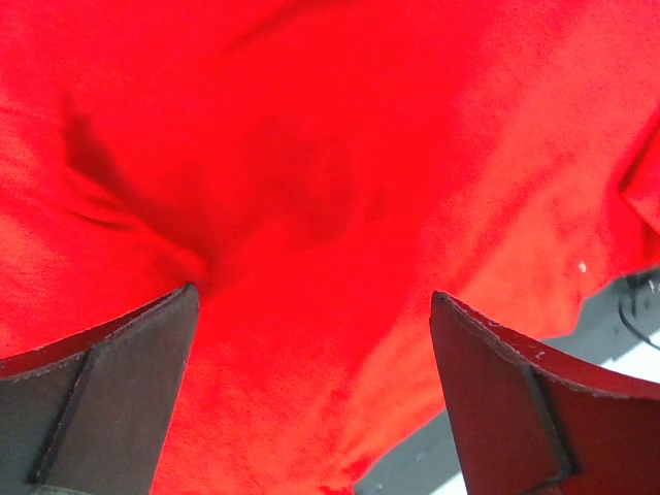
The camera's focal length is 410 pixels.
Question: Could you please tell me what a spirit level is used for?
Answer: A spirit level is used to check whether a surface is perfectly horizontal or vertical.

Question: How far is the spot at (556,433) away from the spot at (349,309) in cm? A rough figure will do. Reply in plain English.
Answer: Estimated: 14 centimetres.

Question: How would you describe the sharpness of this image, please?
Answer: Somewhat soft and slightly blurry.

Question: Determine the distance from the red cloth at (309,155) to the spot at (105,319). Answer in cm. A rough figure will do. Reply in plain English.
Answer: It comes to 10 centimetres.

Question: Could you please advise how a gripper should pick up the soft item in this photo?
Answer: Pinch a raised fold gently between the jaws and lift slowly so it doesn't slip.

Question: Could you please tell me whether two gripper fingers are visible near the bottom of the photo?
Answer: Yes, one gripper finger is visible at the lower left and another at the lower right.

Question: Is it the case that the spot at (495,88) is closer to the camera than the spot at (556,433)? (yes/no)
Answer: no

